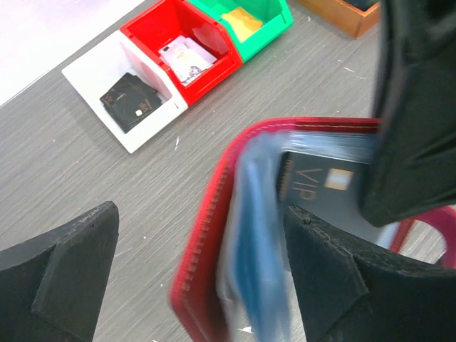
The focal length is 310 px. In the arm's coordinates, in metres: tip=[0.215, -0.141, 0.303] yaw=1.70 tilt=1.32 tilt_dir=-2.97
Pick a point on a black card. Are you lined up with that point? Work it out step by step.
Black card: pixel (131, 103)
Where the gripper would land, going straight down: (240, 278)
Error right in the image ≈ -0.173 m
Error up in the image ≈ 0.290 m
Image right, in the arm's axes = (cos(yaw), sin(yaw)) = (cos(1.70), sin(1.70)) = (-0.129, 0.992)
Image up, in the arm's axes = (-sin(yaw), cos(yaw)) = (-0.992, -0.129)
Move = error right × image right + error up × image up = -0.173 × (-0.129, 0.992) + 0.290 × (-0.992, -0.129) = (-0.265, -0.209) m
Goal = tip + move = (0.215, -0.141) + (-0.265, -0.209) = (-0.050, -0.350) m
Distance to move = √((-0.265)² + (-0.209)²) = 0.337 m
Lined up (within 0.02 m)? 0.337 ≥ 0.02, so no
